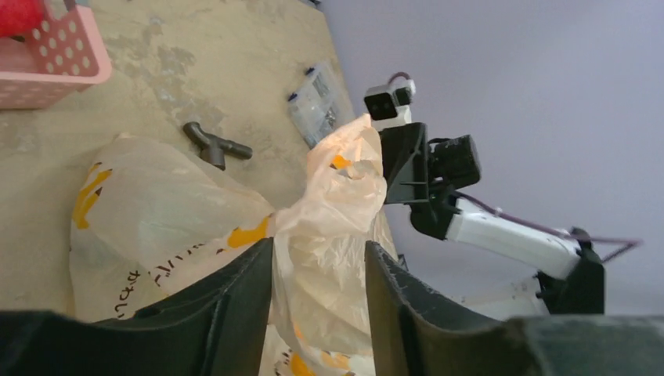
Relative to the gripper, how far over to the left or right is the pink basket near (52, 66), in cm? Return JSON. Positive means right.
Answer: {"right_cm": -24.0}
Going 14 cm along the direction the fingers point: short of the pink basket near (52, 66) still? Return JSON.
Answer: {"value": true}
